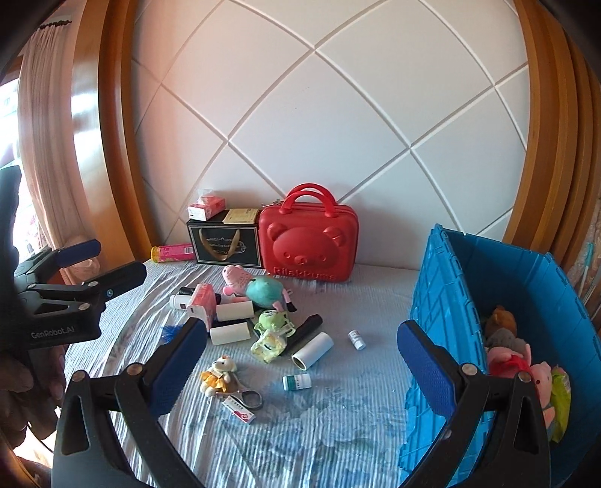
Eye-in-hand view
Prompt: Find the distance between point (205, 306) and the camera. Report lengths in cm.
Response: 54.5 centimetres

Prompt: Which is at a greater distance from the camera, point (446, 144) or the bed at (337, 432)?
Response: point (446, 144)

Prompt: Could you estimate how far point (259, 249) is from the camera? Report lengths in cm.
Response: 78.8 centimetres

Prompt: I'd like the distance from the camera to point (271, 56). Report lengths in cm.
Response: 52.3 centimetres

Prompt: depth of point (132, 242)
Report lengths in cm.
Response: 91.1 centimetres

